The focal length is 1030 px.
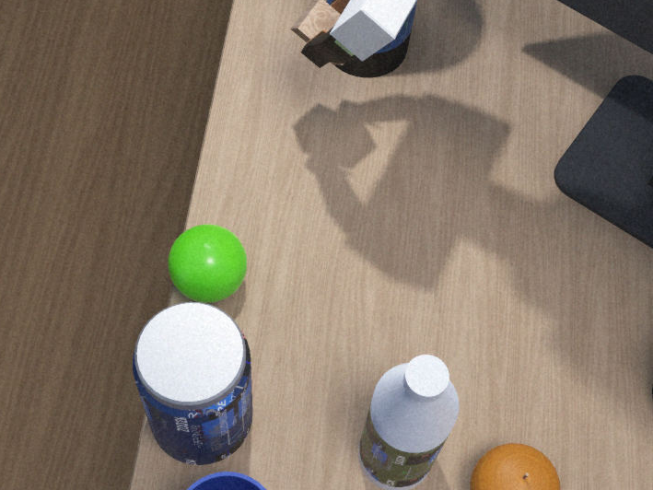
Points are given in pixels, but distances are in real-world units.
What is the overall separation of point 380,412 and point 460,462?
0.163m

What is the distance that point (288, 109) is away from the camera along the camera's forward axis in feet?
3.368

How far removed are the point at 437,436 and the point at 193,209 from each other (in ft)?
1.158

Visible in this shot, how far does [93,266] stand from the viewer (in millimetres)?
1733

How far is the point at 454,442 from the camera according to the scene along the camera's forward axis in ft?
2.882

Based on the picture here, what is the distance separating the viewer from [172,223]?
5.836 feet

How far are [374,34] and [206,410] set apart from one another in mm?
302

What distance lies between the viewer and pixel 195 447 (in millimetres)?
806

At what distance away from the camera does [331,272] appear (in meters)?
0.946

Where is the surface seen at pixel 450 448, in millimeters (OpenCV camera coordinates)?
(106, 173, 876)

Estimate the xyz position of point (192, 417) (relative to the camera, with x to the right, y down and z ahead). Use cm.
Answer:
(-9.6, 12.4, 74.0)

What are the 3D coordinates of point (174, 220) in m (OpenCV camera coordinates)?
(-0.263, -0.042, 1.782)

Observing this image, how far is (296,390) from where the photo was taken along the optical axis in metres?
0.892

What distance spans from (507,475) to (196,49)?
4.373 feet

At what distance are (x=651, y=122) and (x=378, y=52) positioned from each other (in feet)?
0.925

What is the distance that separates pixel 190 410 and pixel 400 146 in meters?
0.388

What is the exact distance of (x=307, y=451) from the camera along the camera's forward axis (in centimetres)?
86.8

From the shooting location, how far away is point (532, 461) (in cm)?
80.9
